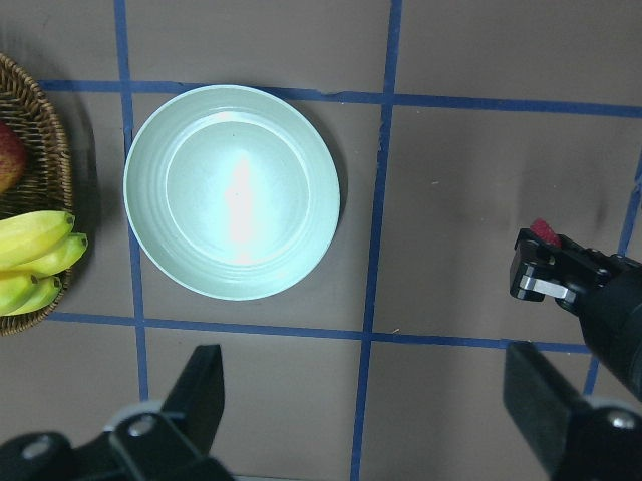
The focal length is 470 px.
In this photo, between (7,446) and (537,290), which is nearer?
(7,446)

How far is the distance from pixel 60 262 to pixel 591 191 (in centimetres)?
48.4

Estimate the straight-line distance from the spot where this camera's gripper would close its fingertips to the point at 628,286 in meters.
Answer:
0.200

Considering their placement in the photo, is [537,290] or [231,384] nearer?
[537,290]

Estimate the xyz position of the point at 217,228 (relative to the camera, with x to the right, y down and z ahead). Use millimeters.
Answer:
(-109, -10, 458)

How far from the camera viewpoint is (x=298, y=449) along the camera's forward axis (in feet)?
1.755

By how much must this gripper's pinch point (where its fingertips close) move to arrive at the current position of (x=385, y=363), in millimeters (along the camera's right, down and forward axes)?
(49, 94, 341)

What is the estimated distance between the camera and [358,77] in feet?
1.375

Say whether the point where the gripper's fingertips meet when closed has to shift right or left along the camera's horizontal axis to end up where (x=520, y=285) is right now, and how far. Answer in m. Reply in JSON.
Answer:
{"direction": "right", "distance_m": 0.119}

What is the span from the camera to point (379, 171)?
44.2 centimetres

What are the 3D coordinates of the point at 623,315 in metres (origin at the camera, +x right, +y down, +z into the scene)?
(0.168, 0.043, 0.267)

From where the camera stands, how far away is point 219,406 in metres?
0.139

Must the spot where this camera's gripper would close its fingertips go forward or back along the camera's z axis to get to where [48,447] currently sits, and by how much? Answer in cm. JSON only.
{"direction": "back", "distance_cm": 6.6}

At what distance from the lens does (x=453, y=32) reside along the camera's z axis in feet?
1.332

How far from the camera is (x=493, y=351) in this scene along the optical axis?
49.2cm

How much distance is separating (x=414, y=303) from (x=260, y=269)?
16.0cm

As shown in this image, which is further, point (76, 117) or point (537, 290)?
point (76, 117)

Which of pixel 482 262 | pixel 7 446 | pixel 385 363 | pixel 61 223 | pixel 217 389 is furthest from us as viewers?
pixel 385 363

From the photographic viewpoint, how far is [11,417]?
0.537 m

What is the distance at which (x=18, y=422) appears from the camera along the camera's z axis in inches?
21.21

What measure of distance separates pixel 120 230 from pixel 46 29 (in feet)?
0.630

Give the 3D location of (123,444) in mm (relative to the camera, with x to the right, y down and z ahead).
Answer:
(-41, 41, 94)

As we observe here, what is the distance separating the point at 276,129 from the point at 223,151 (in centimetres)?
5.5

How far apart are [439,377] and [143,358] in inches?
12.60

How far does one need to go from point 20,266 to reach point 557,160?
1.590 feet

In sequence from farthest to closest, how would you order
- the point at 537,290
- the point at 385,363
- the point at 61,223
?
the point at 385,363 > the point at 61,223 > the point at 537,290

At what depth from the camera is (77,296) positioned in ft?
1.608
